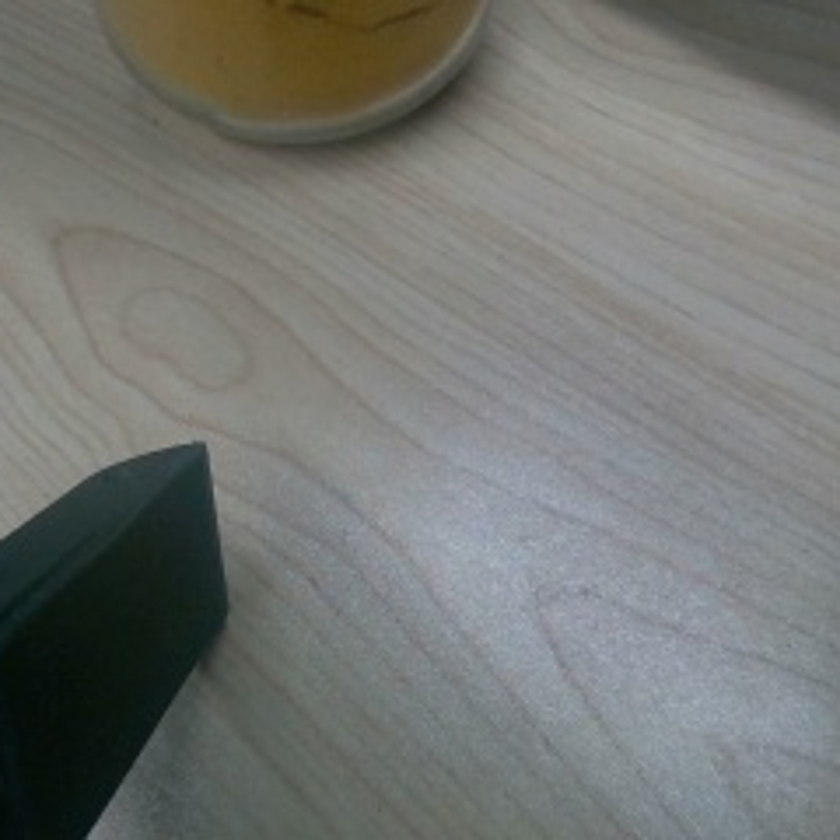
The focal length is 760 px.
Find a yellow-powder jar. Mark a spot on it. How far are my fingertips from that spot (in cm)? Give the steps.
Where the fingertips would meet: pixel (579, 477), depth ≈ 11.2 cm
Yellow-powder jar: pixel (292, 54), depth ≈ 10.6 cm
Forward = object depth - fingertip depth = 10.6 - 11.2 = -0.6 cm
Right of the fingertips ≈ -4.1 cm
Down from the fingertips ≈ -6.0 cm
Total distance = √(forward² + right² + down²) = √((-0.6)² + (-4.1)² + (-6.0)²) = 7.3 cm
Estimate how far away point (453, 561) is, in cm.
9.5
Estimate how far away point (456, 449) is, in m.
0.102
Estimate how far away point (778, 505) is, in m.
0.098
